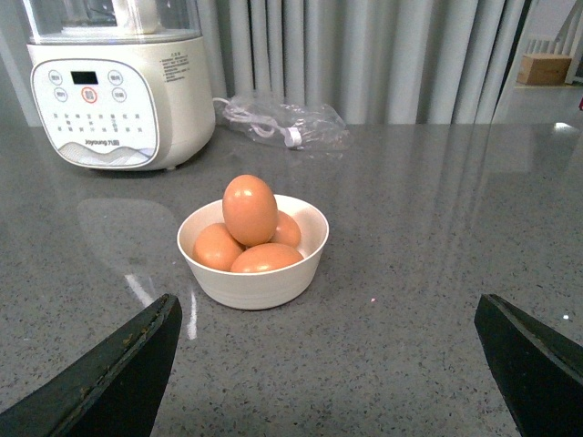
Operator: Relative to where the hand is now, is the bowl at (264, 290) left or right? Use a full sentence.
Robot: Measured against the claw, the bowl at (264, 290) lies left.
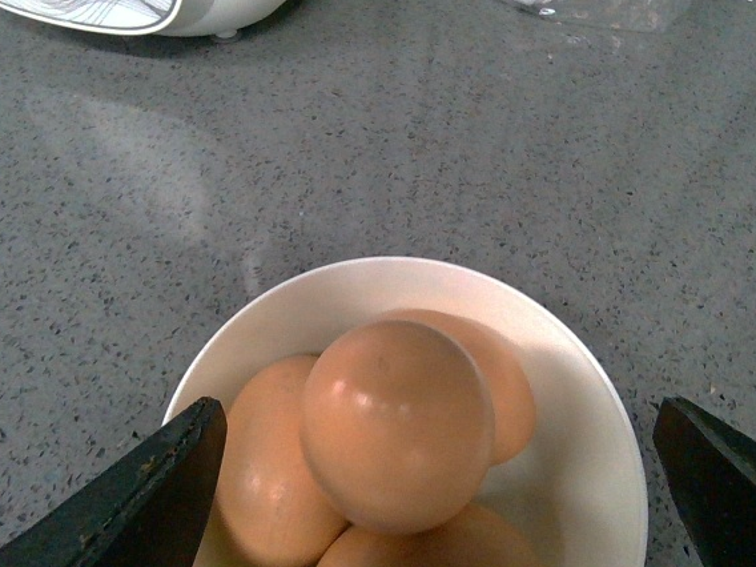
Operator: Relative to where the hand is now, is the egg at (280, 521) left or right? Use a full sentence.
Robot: Measured against the claw, the egg at (280, 521) lies left.
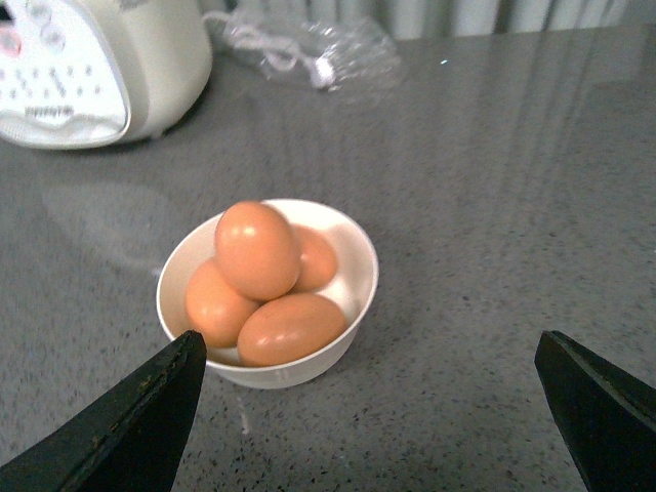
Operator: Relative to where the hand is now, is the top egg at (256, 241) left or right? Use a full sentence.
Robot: Measured against the claw, the top egg at (256, 241) lies left.
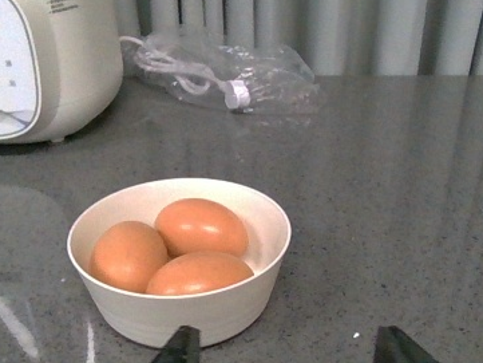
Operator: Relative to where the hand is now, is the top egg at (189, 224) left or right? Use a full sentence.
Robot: Measured against the claw, the top egg at (189, 224) lies left.
